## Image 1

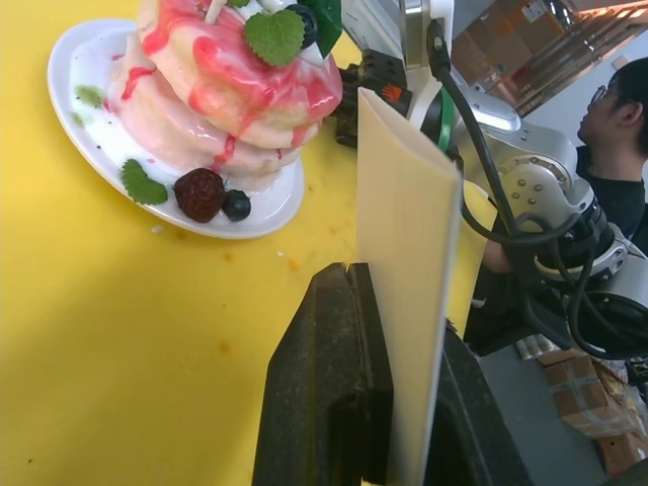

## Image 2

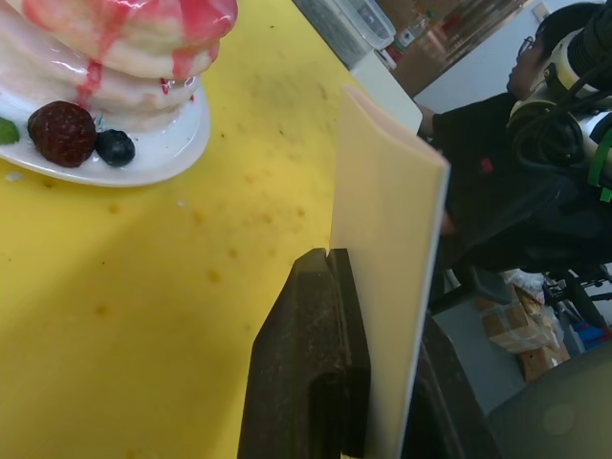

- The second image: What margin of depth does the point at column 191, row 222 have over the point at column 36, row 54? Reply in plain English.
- The additional distance from the camera to the point at column 191, row 222, beyond the point at column 36, row 54, is 4.7 cm.
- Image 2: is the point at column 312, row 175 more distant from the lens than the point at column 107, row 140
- Yes.
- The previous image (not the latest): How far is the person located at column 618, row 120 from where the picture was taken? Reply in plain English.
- The image puts the person located at column 618, row 120 at a depth of 82.6 cm.
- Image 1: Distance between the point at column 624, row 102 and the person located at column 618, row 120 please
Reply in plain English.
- Measured in 3D, the distance from the point at column 624, row 102 to the person located at column 618, row 120 is 3.6 cm.
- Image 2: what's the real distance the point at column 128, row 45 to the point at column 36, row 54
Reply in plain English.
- From the point at column 128, row 45 to the point at column 36, row 54 it is 2.4 cm.
